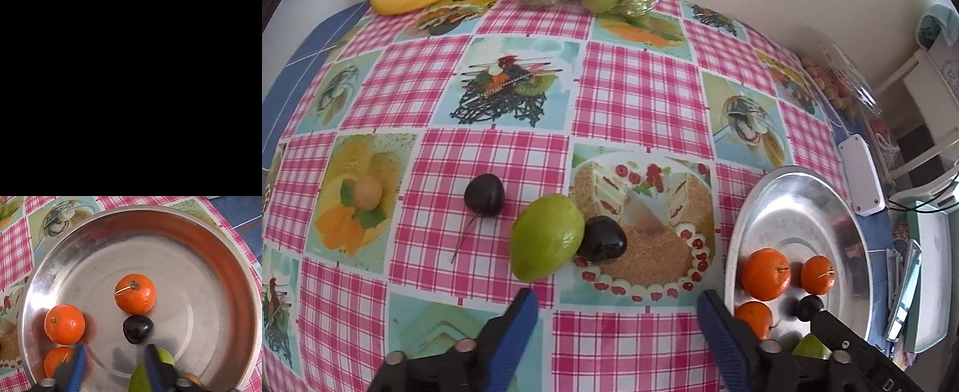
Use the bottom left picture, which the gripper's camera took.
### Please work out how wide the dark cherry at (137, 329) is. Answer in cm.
2.6 cm.

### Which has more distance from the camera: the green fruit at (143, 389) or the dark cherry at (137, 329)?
The dark cherry.

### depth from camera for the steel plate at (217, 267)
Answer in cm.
15.2 cm.

